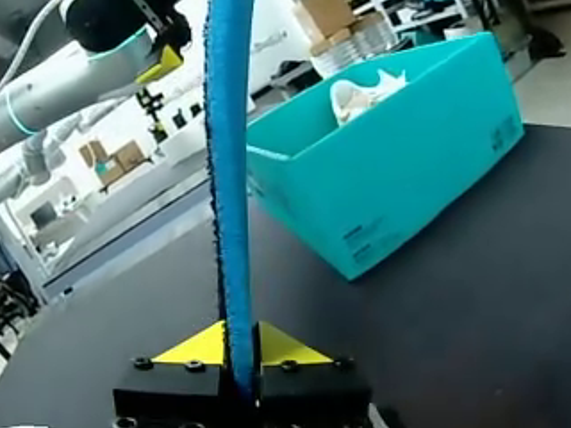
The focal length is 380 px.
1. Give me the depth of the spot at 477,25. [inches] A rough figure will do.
99 inches
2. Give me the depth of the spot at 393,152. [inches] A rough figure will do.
13 inches
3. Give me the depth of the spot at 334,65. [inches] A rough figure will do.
99 inches
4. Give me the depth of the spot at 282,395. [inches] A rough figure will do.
3 inches
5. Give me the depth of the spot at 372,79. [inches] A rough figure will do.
25 inches
